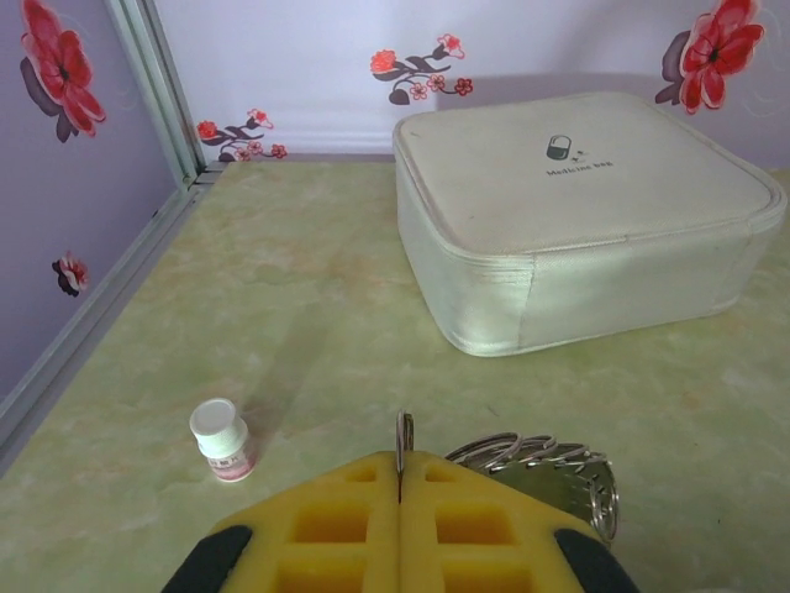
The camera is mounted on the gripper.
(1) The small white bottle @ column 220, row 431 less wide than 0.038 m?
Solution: Yes
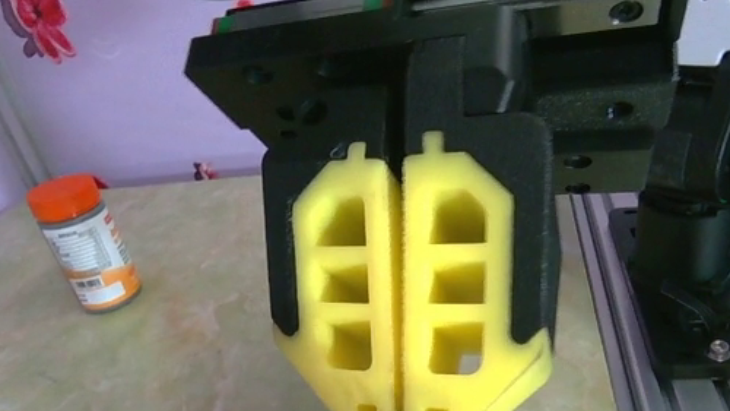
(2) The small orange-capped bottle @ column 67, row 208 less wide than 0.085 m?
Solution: Yes
